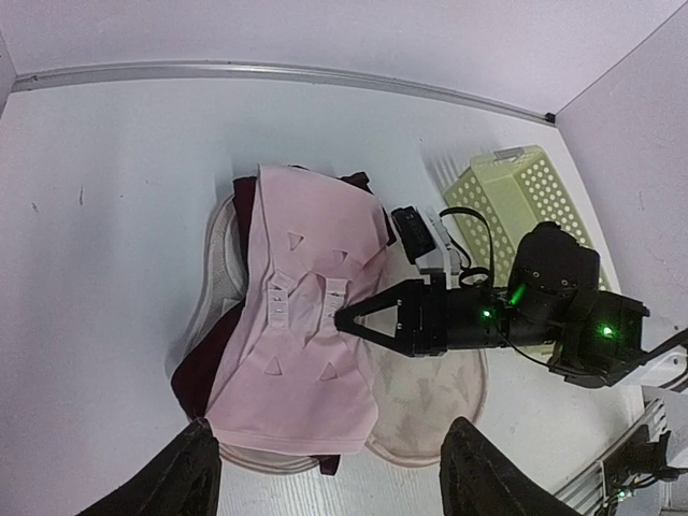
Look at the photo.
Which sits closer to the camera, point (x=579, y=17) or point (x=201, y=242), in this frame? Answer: Point (x=201, y=242)
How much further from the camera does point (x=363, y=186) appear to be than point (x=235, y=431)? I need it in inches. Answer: 6.7 inches
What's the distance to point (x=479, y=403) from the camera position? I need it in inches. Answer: 16.7 inches
